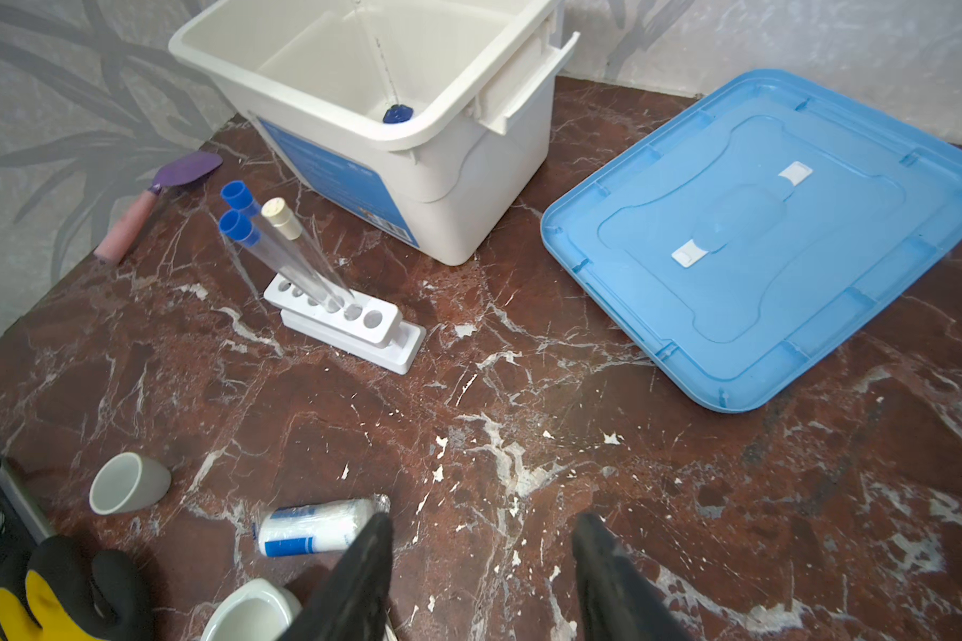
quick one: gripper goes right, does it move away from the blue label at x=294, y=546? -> Yes.
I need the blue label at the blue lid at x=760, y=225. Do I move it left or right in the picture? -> Right.
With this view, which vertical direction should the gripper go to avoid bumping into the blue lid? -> Down.
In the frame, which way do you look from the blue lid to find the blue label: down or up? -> Down.
